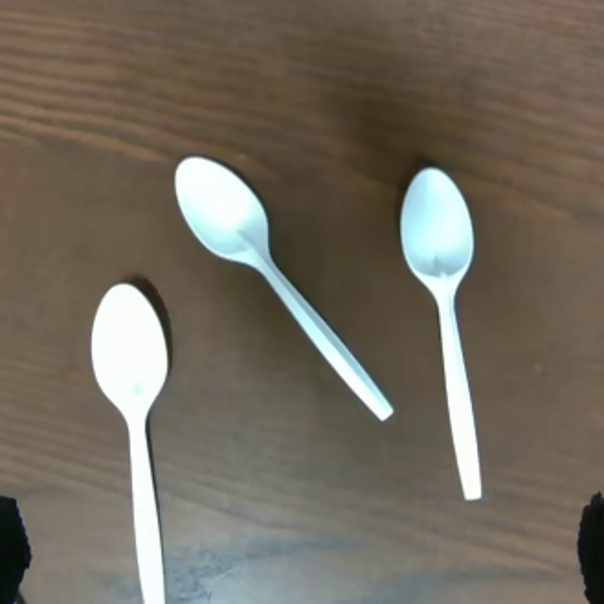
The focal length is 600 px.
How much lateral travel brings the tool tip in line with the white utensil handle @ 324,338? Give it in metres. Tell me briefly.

0.015 metres right or so.

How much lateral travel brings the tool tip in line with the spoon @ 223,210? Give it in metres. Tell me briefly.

0.038 metres left or so.

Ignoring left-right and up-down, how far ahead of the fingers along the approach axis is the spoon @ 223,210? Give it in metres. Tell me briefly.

About 0.236 metres, forward only.

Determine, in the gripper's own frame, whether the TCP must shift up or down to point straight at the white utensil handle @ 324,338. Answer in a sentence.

Move down.

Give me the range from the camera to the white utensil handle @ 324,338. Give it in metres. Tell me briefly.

About 0.309 metres from the camera.

